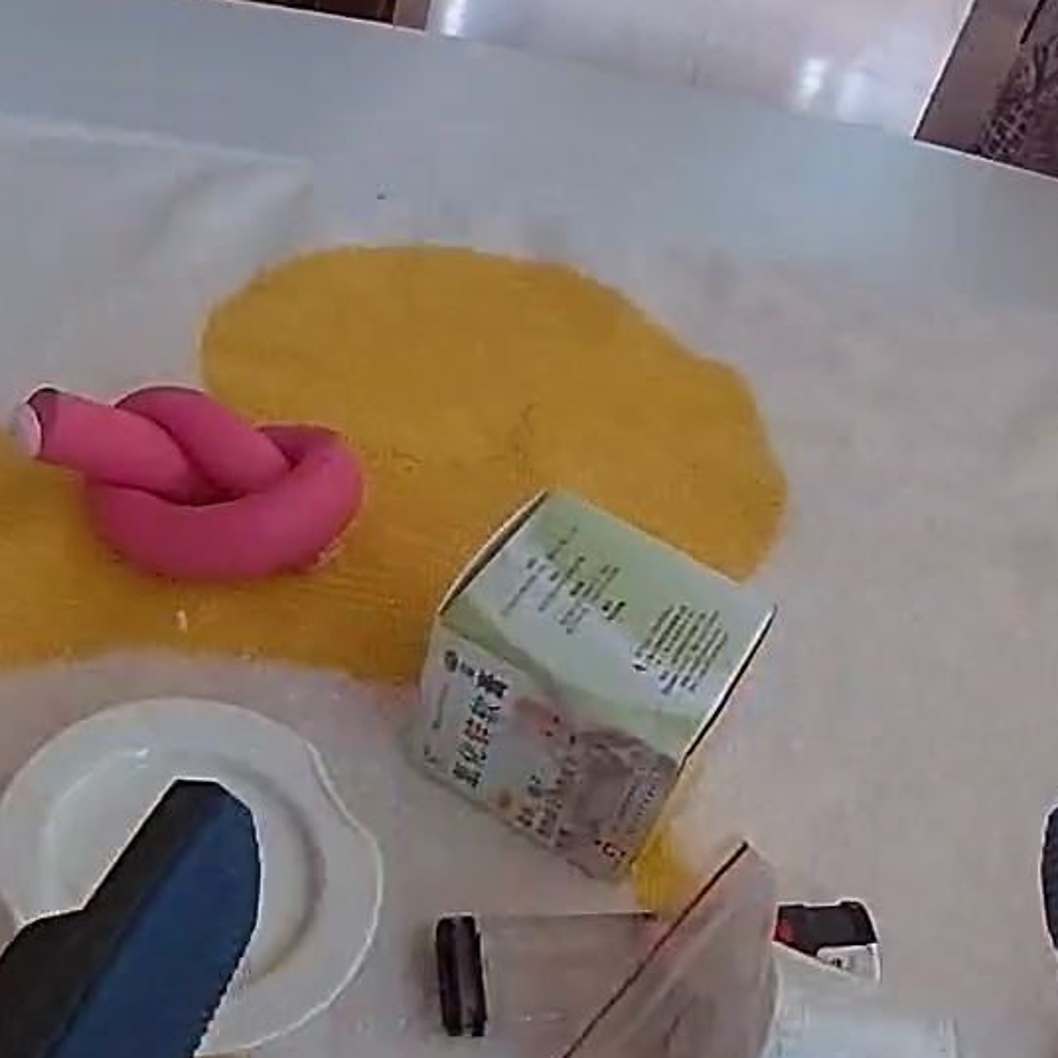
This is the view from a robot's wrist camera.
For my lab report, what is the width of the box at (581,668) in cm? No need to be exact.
5 cm
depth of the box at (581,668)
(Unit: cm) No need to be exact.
20 cm
